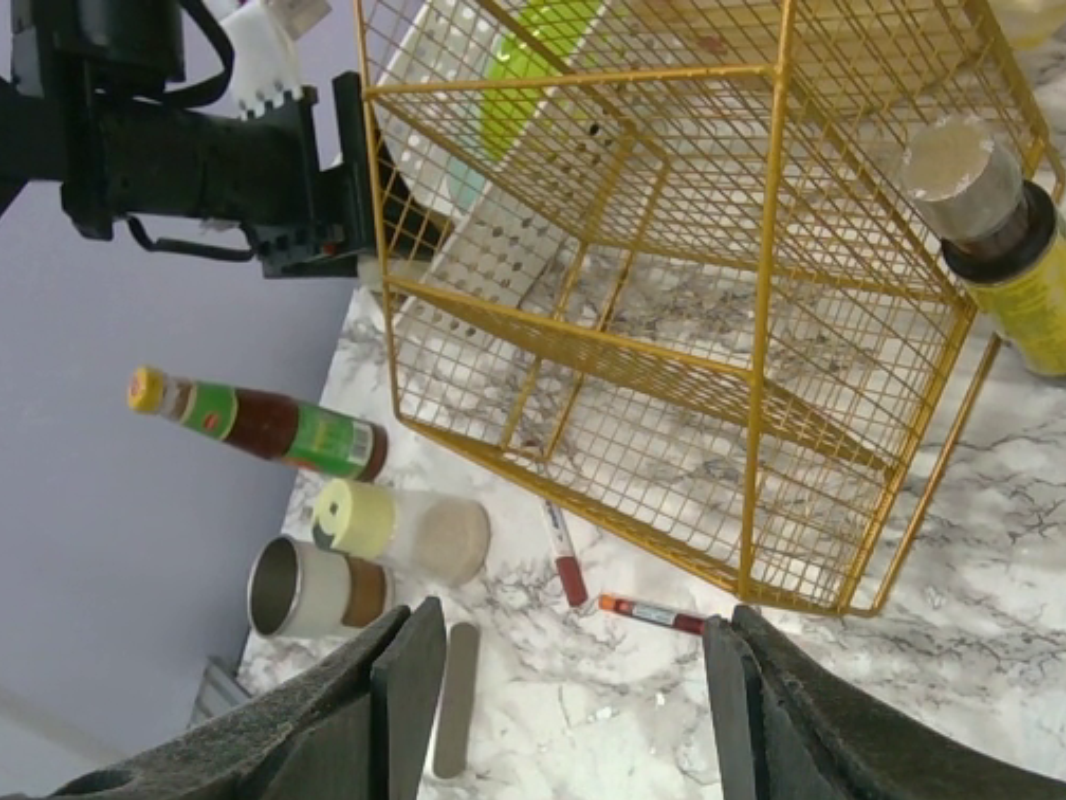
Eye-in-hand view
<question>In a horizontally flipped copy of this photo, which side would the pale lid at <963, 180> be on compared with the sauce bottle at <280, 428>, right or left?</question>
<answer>left</answer>
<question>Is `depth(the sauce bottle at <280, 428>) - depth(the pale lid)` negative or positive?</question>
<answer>positive</answer>
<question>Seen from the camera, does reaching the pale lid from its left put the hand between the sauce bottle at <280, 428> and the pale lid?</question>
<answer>yes</answer>
